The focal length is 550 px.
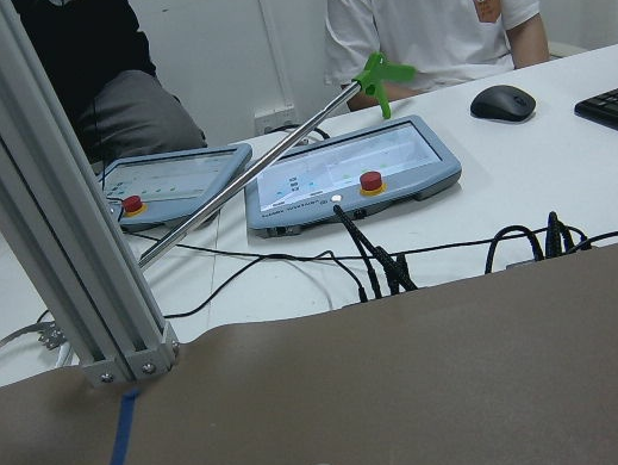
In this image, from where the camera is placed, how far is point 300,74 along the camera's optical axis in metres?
2.265

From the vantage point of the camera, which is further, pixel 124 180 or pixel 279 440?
pixel 124 180

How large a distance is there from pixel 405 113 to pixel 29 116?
0.795 meters

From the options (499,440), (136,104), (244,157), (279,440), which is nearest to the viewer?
(499,440)

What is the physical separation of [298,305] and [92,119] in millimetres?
850

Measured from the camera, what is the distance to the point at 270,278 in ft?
2.228

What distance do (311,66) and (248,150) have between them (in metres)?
1.411

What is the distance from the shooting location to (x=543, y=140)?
0.814 meters

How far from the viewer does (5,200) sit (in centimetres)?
33.6

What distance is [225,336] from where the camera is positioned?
0.432m

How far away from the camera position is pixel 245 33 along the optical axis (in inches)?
85.00

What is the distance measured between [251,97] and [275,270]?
1.732 metres

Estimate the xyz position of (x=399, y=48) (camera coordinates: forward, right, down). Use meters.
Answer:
(1.331, 0.218, -0.443)

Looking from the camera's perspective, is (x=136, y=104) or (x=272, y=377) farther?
(x=136, y=104)

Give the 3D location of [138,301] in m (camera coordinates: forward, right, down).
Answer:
(0.384, -0.119, 0.048)

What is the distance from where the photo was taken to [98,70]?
125.2 centimetres

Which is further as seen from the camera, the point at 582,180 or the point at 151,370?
the point at 582,180

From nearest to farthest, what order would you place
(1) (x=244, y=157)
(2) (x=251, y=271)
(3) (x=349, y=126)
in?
(2) (x=251, y=271) < (1) (x=244, y=157) < (3) (x=349, y=126)

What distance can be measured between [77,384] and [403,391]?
9.90 inches

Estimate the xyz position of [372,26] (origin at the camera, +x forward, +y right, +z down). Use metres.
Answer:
(1.297, 0.148, -0.483)

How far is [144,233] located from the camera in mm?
851

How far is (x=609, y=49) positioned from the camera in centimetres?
105.1

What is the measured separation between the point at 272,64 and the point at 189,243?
1595mm
